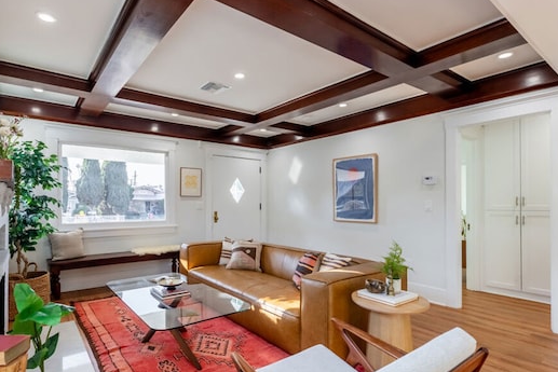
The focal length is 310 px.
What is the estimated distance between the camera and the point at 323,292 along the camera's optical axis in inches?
86.4

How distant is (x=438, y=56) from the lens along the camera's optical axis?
8.48ft

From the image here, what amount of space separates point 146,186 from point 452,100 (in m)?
4.27

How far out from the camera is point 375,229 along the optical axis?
4.46m

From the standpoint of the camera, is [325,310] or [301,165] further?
[301,165]

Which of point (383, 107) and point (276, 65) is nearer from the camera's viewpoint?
point (276, 65)

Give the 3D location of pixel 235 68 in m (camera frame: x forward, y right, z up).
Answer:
(2.95, -0.41, 1.09)

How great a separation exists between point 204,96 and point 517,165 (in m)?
4.16

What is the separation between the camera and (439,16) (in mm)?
2185

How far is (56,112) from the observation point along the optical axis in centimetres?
389

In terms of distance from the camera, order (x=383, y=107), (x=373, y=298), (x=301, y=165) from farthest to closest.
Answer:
(x=301, y=165)
(x=383, y=107)
(x=373, y=298)

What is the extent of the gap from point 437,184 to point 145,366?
3.55m

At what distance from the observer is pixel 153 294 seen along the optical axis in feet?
8.83

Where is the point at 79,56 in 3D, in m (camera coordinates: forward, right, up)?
(2.62, -1.71, 1.10)

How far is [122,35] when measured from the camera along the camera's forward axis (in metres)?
2.13

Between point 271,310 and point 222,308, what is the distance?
0.40 m

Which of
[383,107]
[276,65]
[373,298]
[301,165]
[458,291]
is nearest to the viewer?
[373,298]

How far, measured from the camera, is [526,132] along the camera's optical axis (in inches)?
169

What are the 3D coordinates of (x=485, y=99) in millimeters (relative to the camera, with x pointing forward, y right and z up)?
(3482, 2147, 896)

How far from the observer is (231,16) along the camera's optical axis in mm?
2129

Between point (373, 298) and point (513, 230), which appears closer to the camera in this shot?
point (373, 298)

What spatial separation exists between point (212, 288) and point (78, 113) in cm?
296

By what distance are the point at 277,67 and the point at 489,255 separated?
3926mm
